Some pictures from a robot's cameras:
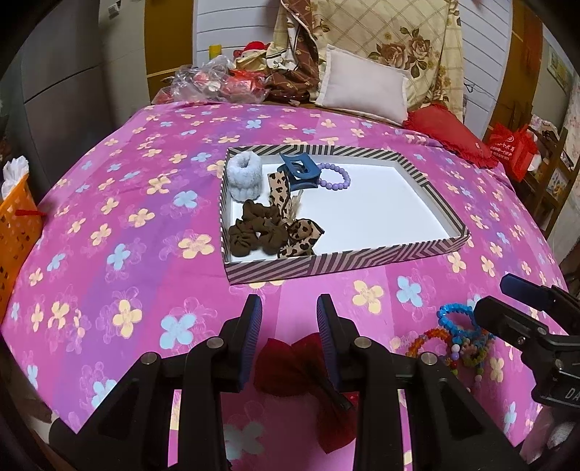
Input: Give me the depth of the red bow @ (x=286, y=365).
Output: 0.159 meters
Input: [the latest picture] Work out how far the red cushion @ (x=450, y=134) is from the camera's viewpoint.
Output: 0.598 meters
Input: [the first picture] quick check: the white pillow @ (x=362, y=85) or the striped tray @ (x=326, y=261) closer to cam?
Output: the striped tray
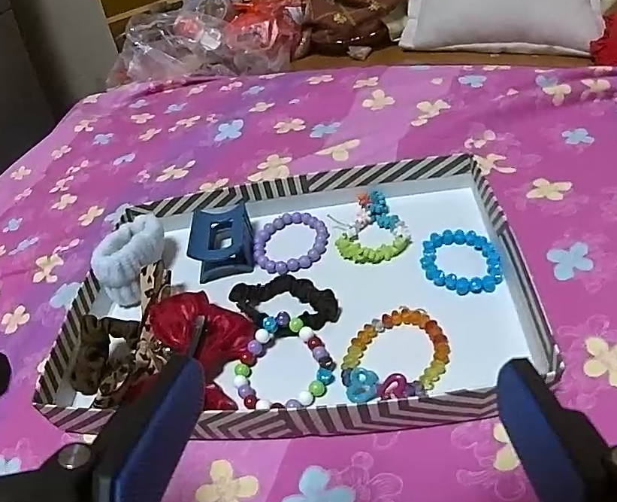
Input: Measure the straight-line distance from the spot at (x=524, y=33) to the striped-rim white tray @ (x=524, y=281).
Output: 0.670 meters
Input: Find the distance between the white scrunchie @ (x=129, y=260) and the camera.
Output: 0.349 meters
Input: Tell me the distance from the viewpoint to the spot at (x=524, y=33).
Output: 0.713 meters
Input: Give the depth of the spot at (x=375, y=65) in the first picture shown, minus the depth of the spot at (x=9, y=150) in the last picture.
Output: -0.501 meters
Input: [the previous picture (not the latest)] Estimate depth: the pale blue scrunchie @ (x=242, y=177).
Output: 0.259 meters
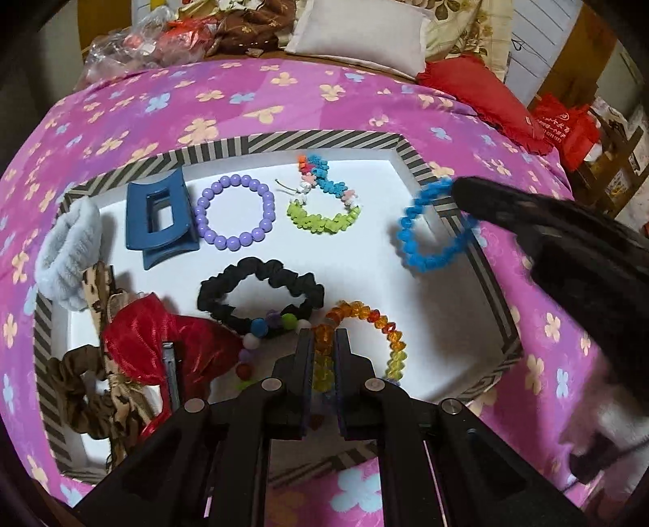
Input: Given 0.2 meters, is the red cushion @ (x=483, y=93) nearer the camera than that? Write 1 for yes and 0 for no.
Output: 0
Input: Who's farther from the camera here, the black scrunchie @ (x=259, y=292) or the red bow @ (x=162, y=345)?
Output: the black scrunchie
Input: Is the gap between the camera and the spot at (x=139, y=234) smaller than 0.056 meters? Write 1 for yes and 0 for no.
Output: 0
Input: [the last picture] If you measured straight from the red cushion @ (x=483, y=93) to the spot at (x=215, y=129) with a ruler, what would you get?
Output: 0.630 meters
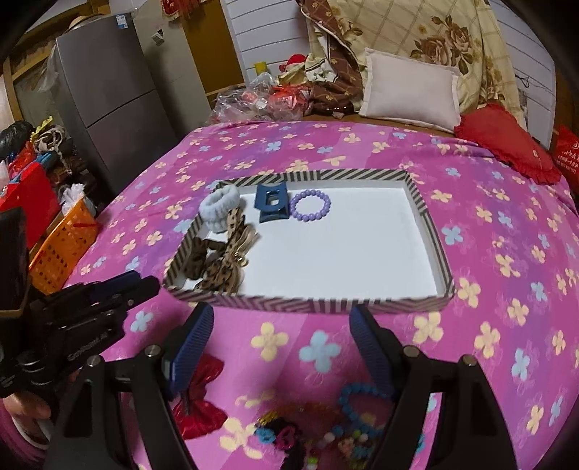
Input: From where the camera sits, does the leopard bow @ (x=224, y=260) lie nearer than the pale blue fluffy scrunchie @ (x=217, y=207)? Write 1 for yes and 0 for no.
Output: 1
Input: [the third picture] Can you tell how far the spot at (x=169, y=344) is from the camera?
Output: 0.104 meters
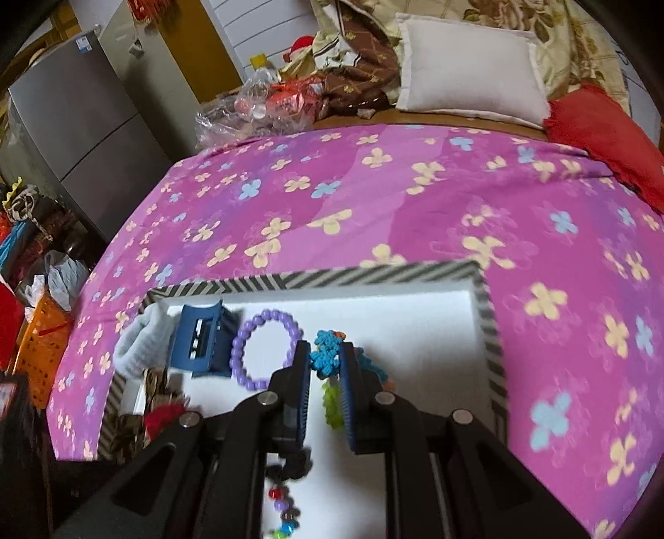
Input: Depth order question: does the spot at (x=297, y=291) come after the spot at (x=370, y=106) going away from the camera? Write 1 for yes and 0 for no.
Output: 0
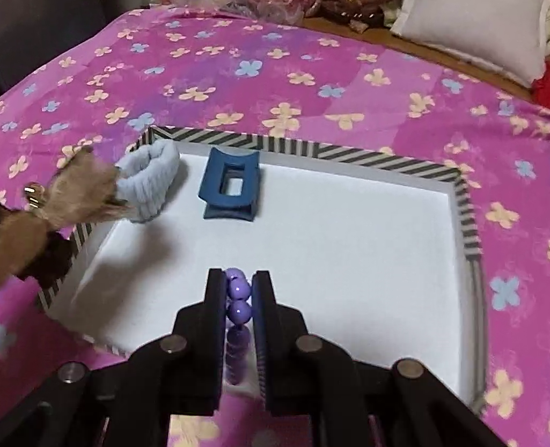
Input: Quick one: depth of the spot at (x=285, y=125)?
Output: 0.362 meters
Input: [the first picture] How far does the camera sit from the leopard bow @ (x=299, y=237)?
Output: 0.208 meters
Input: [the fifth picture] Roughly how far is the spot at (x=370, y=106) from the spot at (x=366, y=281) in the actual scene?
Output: 0.586 meters
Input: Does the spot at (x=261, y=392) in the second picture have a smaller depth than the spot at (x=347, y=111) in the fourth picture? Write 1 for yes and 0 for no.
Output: 1
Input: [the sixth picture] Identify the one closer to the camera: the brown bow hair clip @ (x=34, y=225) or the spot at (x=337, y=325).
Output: the brown bow hair clip @ (x=34, y=225)
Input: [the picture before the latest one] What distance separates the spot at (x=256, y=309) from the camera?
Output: 0.223 meters
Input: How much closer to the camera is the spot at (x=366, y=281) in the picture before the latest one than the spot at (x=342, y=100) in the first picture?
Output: 0.572 meters
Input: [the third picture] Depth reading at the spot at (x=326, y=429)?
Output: 0.127 meters
